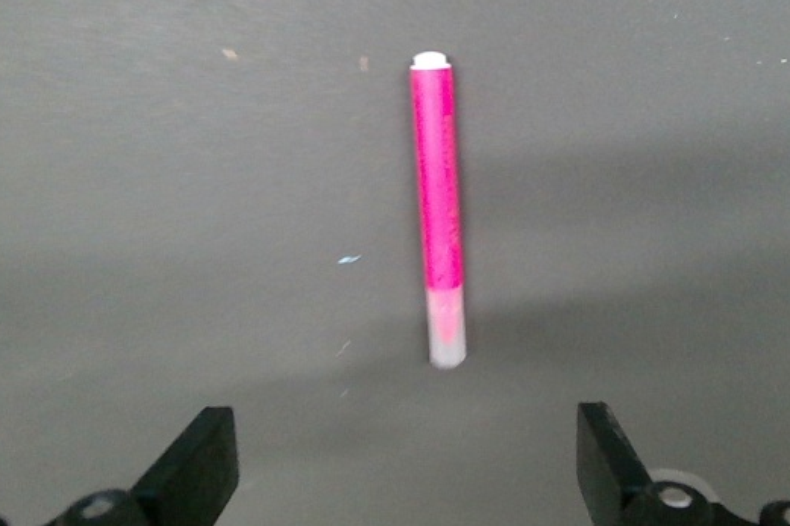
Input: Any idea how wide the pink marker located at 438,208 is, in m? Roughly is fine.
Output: Width-wise, the pink marker located at 438,208 comes in at 0.02 m.
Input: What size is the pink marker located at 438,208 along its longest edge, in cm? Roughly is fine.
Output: The actual length of the pink marker located at 438,208 is close to 14 cm.
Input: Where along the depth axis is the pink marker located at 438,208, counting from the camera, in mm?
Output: From where the picture was taken, the pink marker located at 438,208 is about 248 mm away.
